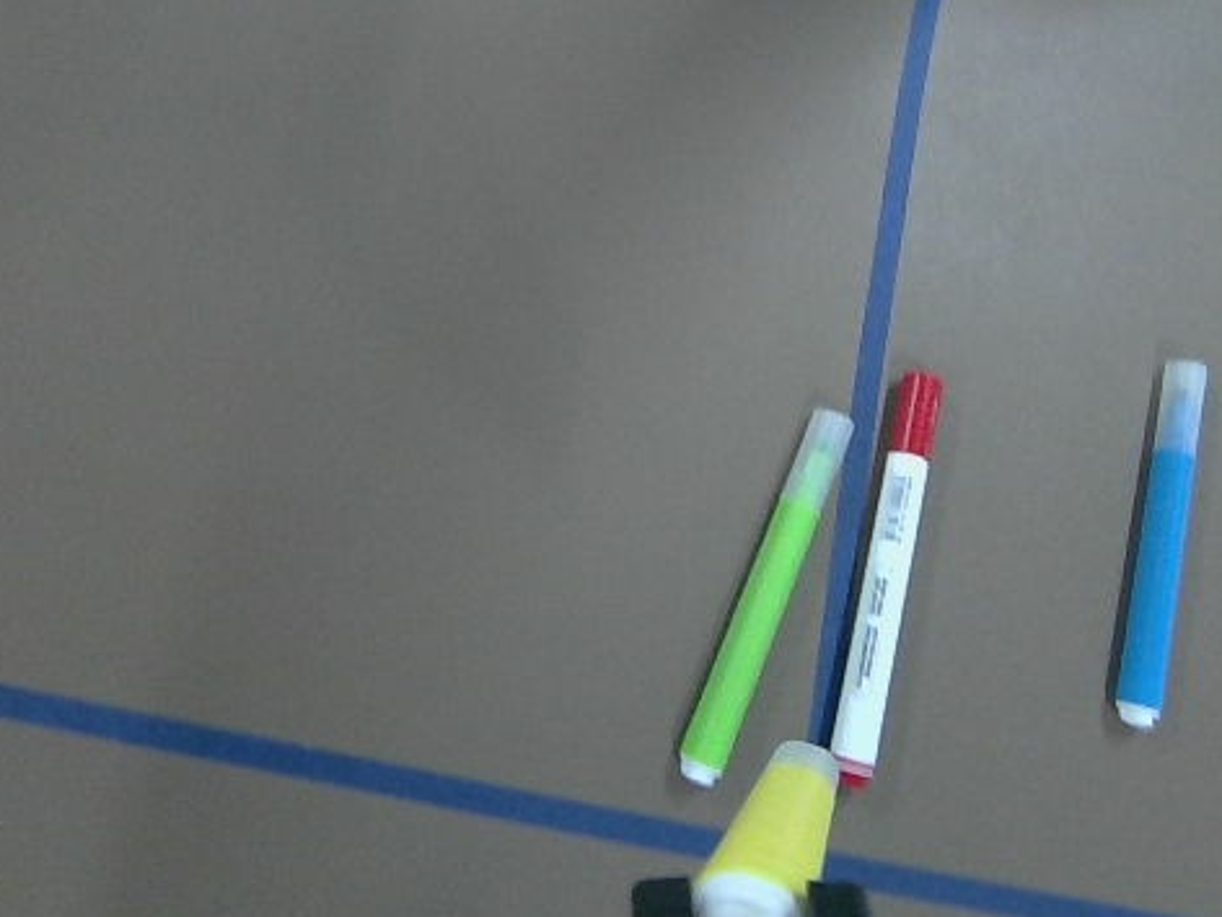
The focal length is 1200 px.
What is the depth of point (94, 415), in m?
0.413
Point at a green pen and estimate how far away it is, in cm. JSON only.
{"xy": [731, 685], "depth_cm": 40.9}
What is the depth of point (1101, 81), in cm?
49.4
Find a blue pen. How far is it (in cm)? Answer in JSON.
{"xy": [1150, 620], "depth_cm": 43.4}
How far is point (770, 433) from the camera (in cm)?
44.3
